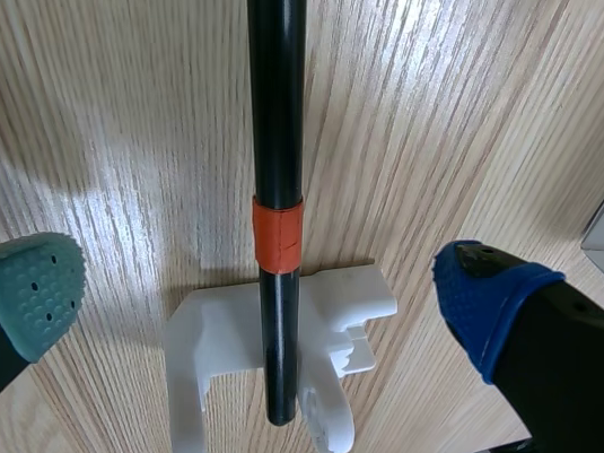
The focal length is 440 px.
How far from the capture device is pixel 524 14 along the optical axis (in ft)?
0.39

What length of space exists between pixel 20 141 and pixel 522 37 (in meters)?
0.14

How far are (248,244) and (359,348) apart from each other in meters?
0.07

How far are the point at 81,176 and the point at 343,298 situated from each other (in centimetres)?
9.4

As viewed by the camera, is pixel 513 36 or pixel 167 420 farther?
pixel 167 420

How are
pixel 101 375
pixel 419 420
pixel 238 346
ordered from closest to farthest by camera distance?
pixel 238 346 → pixel 101 375 → pixel 419 420

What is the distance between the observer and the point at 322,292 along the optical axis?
0.16 m

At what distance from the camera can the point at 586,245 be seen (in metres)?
0.20

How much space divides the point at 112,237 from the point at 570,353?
0.400 ft

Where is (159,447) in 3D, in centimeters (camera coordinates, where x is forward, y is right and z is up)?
(24.3, -8.0, -12.5)

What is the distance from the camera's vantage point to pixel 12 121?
0.344ft

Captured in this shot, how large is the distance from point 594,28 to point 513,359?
0.338ft

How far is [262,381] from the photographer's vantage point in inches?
8.69

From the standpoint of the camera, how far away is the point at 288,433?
0.27 m

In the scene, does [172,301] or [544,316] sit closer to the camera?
[544,316]

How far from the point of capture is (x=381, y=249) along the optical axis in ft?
0.56

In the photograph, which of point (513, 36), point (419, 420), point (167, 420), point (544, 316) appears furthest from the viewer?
point (419, 420)

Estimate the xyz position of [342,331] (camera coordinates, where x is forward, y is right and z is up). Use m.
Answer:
(0.158, 0.015, -0.038)

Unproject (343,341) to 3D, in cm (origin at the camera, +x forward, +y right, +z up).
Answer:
(15.6, 1.5, -4.1)

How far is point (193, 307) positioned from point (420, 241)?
90 mm

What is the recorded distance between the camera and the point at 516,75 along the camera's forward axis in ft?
0.44

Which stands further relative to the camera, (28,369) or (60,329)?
(28,369)

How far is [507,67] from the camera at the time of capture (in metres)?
0.13
